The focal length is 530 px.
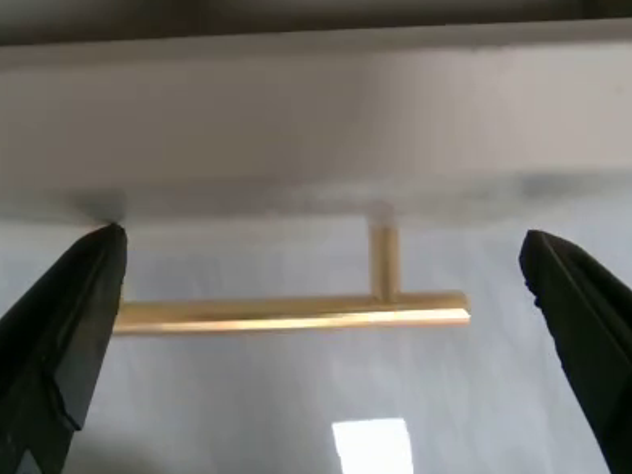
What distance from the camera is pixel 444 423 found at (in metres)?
0.266

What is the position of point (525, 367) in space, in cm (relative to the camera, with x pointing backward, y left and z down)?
(-26.8, -10.5, 6.6)

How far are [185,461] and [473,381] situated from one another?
152 mm

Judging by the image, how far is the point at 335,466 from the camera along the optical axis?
264 millimetres

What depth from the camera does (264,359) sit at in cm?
26.4

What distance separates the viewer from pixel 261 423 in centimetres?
26.3

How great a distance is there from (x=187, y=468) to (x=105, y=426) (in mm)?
47

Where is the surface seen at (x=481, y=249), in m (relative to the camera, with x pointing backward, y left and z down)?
(-0.269, -0.083, 0.007)

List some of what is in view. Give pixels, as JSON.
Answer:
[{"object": "handle", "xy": [291, 312]}]

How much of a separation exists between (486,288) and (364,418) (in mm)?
90

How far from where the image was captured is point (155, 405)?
0.261 meters

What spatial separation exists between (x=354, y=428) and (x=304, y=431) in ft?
0.083

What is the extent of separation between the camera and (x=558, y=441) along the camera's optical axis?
0.878 feet

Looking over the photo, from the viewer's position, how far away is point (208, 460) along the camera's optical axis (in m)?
0.261

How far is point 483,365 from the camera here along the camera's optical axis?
0.879 ft
